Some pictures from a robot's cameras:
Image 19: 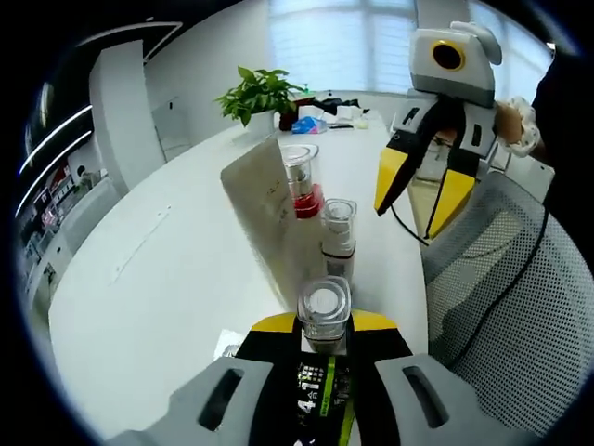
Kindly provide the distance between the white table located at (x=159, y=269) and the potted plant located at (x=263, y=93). 78.8 centimeters
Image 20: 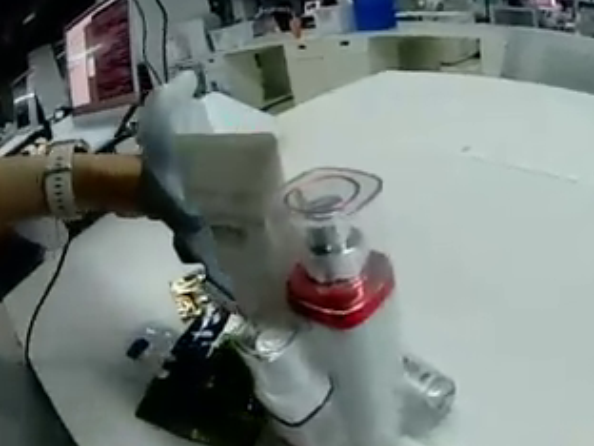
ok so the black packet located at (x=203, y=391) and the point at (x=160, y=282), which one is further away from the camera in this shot the point at (x=160, y=282)
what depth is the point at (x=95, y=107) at 73.5 centimeters
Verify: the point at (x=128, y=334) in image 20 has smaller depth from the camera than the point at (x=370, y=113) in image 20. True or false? true
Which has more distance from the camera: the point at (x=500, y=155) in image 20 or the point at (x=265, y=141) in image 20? the point at (x=500, y=155) in image 20
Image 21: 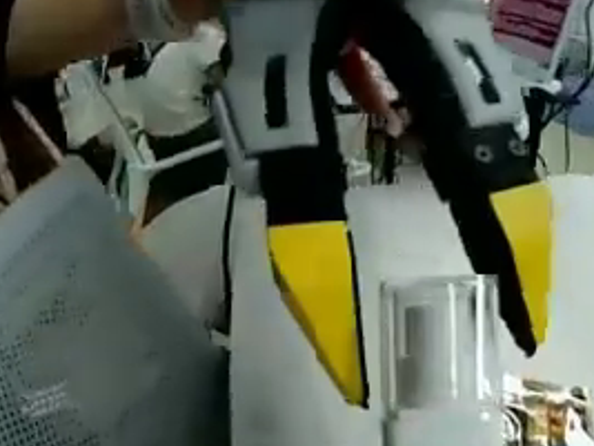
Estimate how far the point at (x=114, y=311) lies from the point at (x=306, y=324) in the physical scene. 17.6 centimeters
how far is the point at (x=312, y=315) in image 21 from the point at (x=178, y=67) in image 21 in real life 146.1 centimeters
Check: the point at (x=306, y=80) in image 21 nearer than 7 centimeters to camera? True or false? false
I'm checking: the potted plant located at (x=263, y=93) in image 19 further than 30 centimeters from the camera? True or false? true
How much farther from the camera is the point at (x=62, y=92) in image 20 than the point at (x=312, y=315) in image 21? 433.7 centimeters
